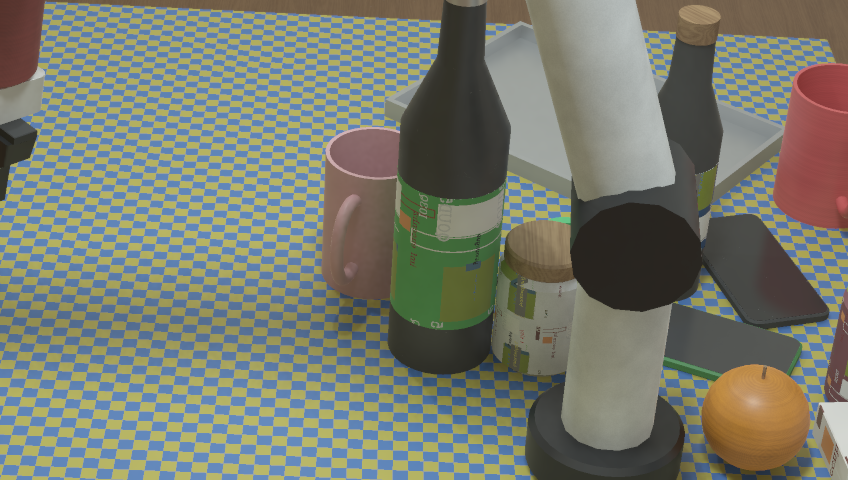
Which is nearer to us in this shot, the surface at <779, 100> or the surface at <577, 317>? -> surface at <577, 317>
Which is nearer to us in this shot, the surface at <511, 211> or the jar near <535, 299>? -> jar near <535, 299>
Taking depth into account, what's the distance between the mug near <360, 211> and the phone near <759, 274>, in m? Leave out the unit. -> 0.32
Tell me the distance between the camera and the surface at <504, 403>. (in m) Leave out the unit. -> 1.41
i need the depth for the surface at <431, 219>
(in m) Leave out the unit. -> 1.37
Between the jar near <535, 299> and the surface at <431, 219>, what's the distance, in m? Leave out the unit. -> 0.10
